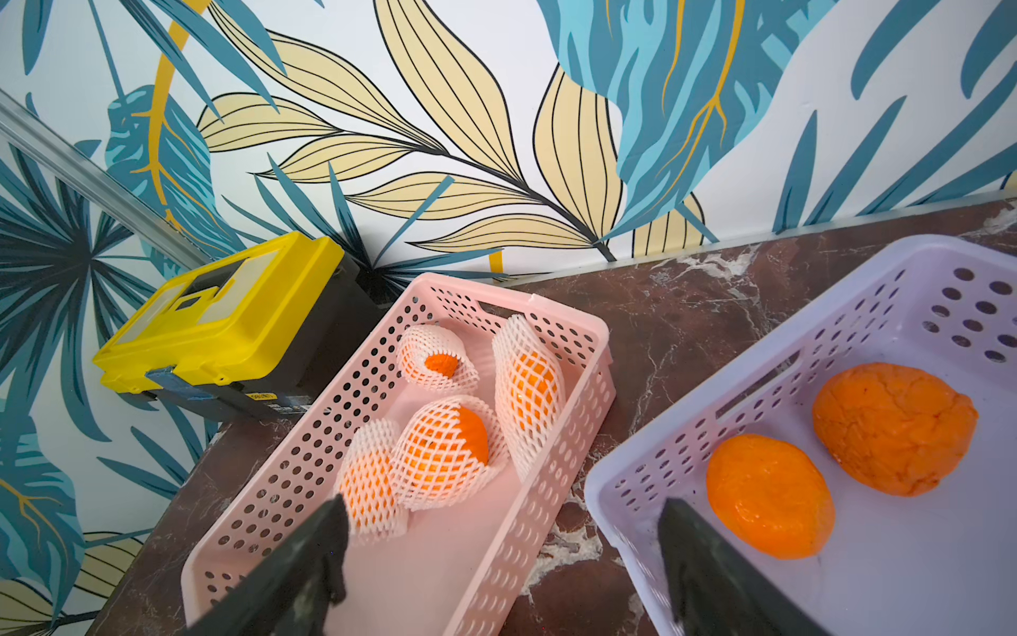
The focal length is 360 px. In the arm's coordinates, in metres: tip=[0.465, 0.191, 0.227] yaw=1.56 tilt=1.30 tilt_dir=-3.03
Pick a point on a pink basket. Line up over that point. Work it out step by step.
Pink basket: at (439, 579)
Spot straight below the gripper: (634, 631)
Gap right in the image ≈ -0.145 m
Gap up in the image ≈ 0.036 m
Image right, in the arm's axes = (cos(yaw), sin(yaw)) = (cos(1.56), sin(1.56)) = (0.011, 1.000)
Image up, in the arm's axes = (-sin(yaw), cos(yaw)) = (-1.000, 0.011)
Move = gap right · image right + gap up · image up = -0.145 · (0.011, 1.000) + 0.036 · (-1.000, 0.011) = (-0.038, -0.145) m
Goal = tip + move = (0.465, 0.191) + (-0.038, -0.145) = (0.427, 0.046) m
Length of the move = √((-0.038)² + (-0.145)²) = 0.150 m
Lined up to begin with (within 0.02 m)? 0.150 ≥ 0.02, so no
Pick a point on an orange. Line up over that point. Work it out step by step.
Orange: at (768, 491)
Spot straight below the gripper: (634, 631)
Gap right in the image ≈ 0.095 m
Gap up in the image ≈ 0.048 m
Image right, in the arm's axes = (cos(yaw), sin(yaw)) = (cos(1.56), sin(1.56)) = (0.011, 1.000)
Image up, in the arm's axes = (-sin(yaw), cos(yaw)) = (-1.000, 0.011)
Move = gap right · image right + gap up · image up = 0.095 · (0.011, 1.000) + 0.048 · (-1.000, 0.011) = (-0.047, 0.096) m
Goal = tip + move = (0.465, 0.191) + (-0.047, 0.096) = (0.418, 0.287) m
Length of the move = √((-0.047)² + 0.096²) = 0.107 m
Lined up to begin with (within 0.02 m)? 0.107 ≥ 0.02, so no
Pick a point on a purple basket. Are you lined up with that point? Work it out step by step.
Purple basket: at (912, 568)
Spot straight below the gripper: (634, 631)
Gap right in the image ≈ 0.154 m
Gap up in the image ≈ 0.018 m
Image right, in the arm's axes = (cos(yaw), sin(yaw)) = (cos(1.56), sin(1.56)) = (0.011, 1.000)
Image up, in the arm's axes = (-sin(yaw), cos(yaw)) = (-1.000, 0.011)
Move = gap right · image right + gap up · image up = 0.154 · (0.011, 1.000) + 0.018 · (-1.000, 0.011) = (-0.016, 0.154) m
Goal = tip + move = (0.465, 0.191) + (-0.016, 0.154) = (0.449, 0.345) m
Length of the move = √((-0.016)² + 0.154²) = 0.155 m
Lined up (within 0.02 m)? 0.155 ≥ 0.02, so no
